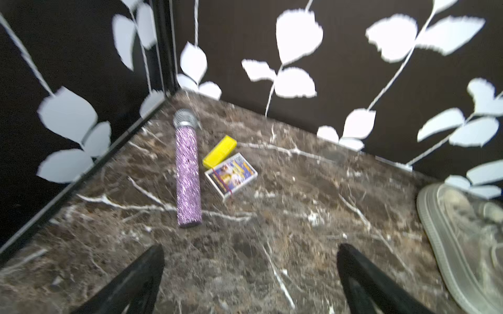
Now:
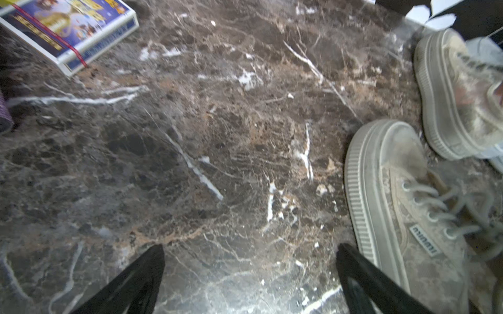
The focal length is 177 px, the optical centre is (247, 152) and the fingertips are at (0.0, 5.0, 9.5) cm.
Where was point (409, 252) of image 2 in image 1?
out of view
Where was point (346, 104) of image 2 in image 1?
[393, 251]
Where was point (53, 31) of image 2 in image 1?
[224, 182]
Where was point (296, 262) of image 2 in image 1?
out of view
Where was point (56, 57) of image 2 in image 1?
[223, 195]
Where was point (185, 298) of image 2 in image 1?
out of view
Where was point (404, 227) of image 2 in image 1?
out of view
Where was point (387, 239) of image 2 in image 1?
out of view
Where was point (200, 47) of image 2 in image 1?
[286, 193]
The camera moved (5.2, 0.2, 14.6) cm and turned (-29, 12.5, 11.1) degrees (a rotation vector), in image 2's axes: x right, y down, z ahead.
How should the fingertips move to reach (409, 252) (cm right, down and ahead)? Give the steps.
In image 1: out of view, so can't triangulate
Depth by eye ≈ 17.1 cm
Right of the camera ≈ 15.8 cm
Down from the camera ≈ 9.1 cm
Offset = (right, down, depth) - fingertips = (15.8, 9.1, 17.1) - (0.0, 5.0, 9.5) = (15.8, 4.1, 7.6) cm
Between the fingers? no
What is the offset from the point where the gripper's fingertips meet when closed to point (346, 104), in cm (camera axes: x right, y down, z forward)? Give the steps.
In image 1: (393, 251)
Lens distortion: small, but non-square pixels can throw off triangulation
Depth by eye ≈ 27.1 cm
Right of the camera ≈ 15.3 cm
Down from the camera ≈ -6.9 cm
Offset = (right, down, depth) - fingertips = (15.3, -6.9, 27.1) - (0.0, 5.0, 9.5) = (15.3, -11.9, 17.6) cm
Between the fingers? no
